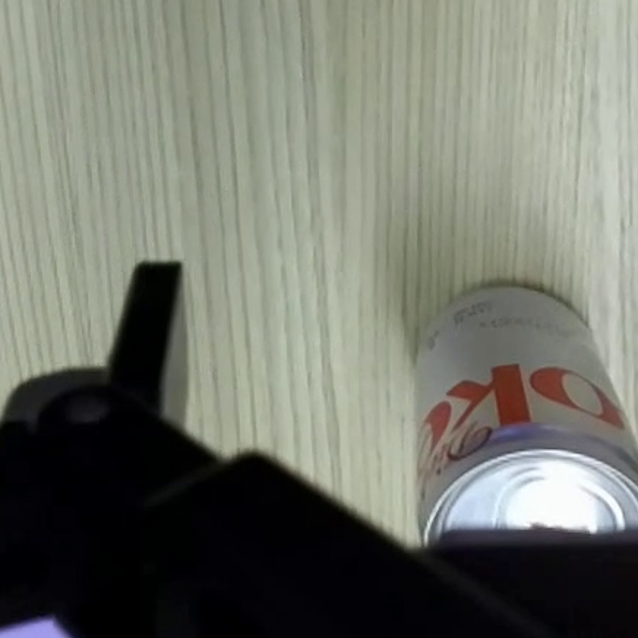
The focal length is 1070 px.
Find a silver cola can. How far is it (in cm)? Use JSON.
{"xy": [527, 441], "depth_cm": 23.7}
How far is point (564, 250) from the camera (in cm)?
32.9
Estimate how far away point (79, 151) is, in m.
0.341
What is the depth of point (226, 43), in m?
0.326
